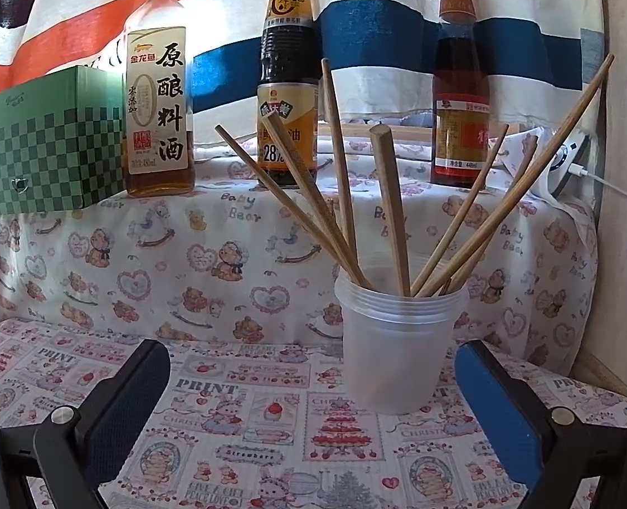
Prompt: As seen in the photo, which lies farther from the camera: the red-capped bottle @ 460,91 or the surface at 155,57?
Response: The red-capped bottle @ 460,91, I'd say.

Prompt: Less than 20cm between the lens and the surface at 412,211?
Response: Nope

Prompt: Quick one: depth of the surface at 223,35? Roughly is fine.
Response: Around 30cm.

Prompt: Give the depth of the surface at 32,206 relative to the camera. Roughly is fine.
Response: About 25cm from the camera.

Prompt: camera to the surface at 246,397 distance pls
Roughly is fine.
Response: Approximately 26cm.

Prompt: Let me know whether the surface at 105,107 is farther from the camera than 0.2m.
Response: Yep

